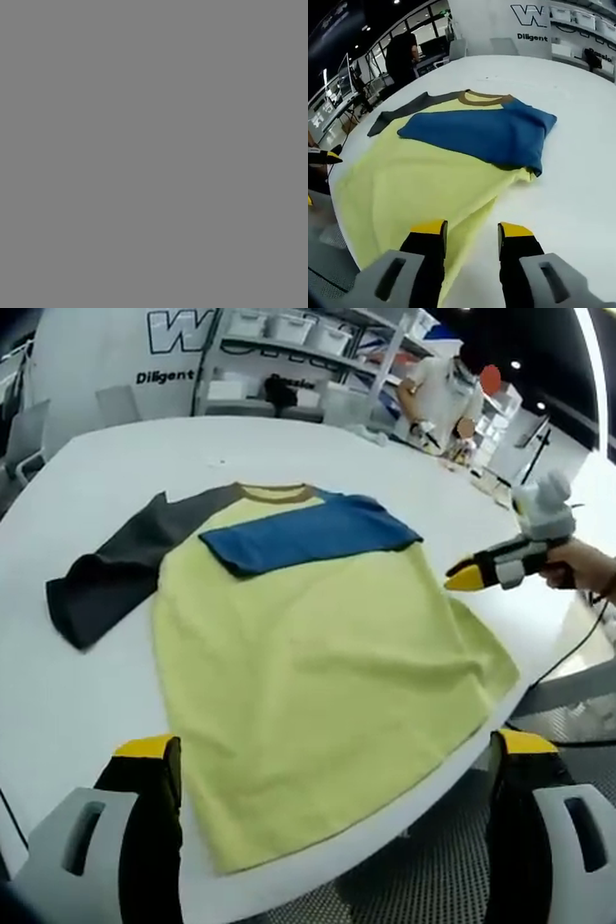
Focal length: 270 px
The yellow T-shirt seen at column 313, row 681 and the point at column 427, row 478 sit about 89 centimeters from each other.
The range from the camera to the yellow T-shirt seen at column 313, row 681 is 20 centimeters.
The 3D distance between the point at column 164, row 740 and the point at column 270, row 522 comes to 29 centimeters.
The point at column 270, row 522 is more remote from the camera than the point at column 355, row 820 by 19 centimeters.
